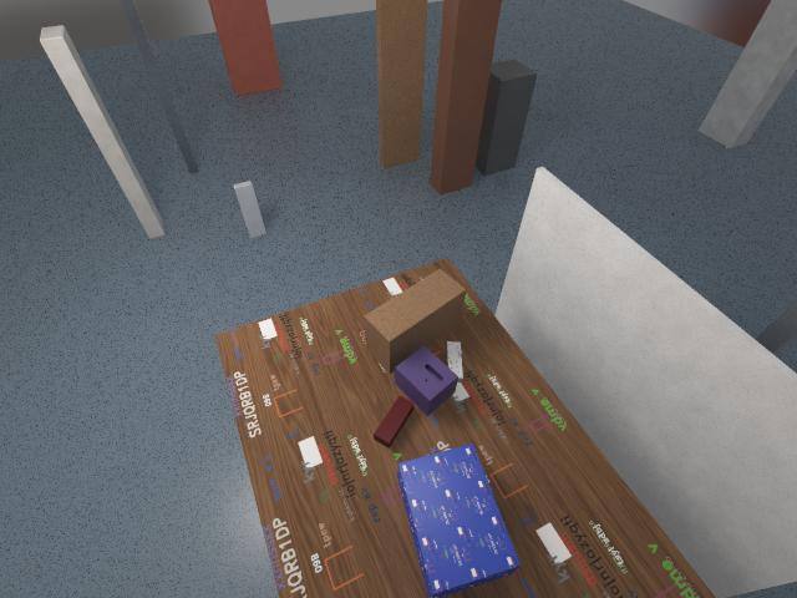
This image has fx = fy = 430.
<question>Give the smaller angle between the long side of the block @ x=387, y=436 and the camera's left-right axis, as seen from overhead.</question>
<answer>59°</answer>
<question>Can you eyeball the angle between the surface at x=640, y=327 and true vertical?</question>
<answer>0°</answer>
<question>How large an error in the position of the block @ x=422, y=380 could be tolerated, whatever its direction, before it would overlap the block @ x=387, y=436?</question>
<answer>0.4 inches</answer>
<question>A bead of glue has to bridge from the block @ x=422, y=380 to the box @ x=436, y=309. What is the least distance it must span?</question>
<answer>0.9 inches</answer>
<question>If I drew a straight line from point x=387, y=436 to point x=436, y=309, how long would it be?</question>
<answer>11.2 inches</answer>
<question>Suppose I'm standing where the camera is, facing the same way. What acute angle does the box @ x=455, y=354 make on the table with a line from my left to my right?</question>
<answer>88°</answer>
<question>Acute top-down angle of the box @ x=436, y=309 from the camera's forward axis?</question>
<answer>49°</answer>
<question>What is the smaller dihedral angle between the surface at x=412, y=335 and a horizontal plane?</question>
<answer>90°</answer>
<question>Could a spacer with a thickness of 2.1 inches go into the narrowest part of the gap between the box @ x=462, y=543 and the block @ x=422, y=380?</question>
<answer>yes</answer>
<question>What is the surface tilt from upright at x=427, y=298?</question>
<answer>90°</answer>
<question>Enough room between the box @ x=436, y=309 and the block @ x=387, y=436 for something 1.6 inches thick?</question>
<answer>yes</answer>
